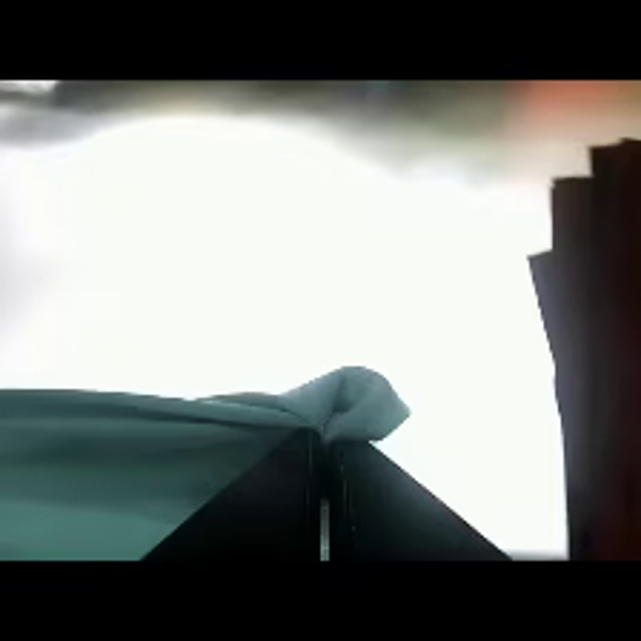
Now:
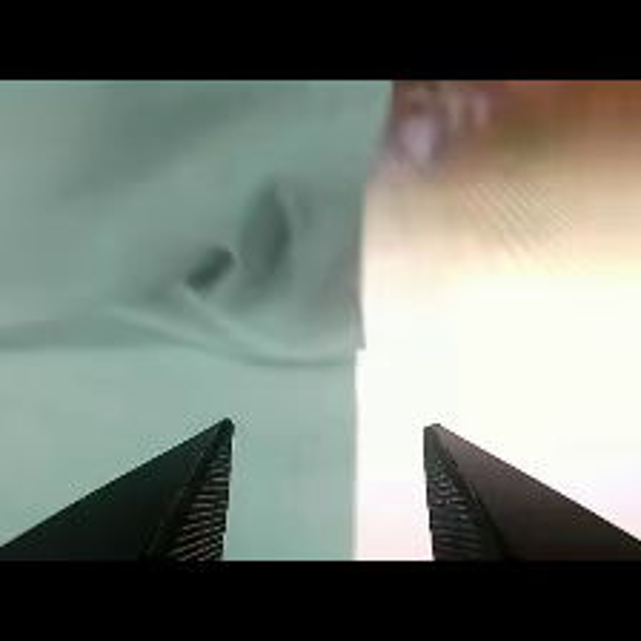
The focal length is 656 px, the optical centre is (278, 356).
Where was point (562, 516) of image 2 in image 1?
on the gripper
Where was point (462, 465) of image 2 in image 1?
on the gripper
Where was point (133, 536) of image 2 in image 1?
on the gripper
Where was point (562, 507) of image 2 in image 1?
on the gripper
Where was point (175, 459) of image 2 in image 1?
on the gripper
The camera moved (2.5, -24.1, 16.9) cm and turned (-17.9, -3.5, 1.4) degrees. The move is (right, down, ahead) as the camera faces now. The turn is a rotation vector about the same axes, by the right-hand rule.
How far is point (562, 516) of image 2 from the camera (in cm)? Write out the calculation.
Match in image 1: it moves with the camera, so can't triangulate
Estimated depth ≈ 11.7 cm
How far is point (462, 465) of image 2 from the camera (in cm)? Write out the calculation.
Match in image 1: it moves with the camera, so can't triangulate
Estimated depth ≈ 15.3 cm
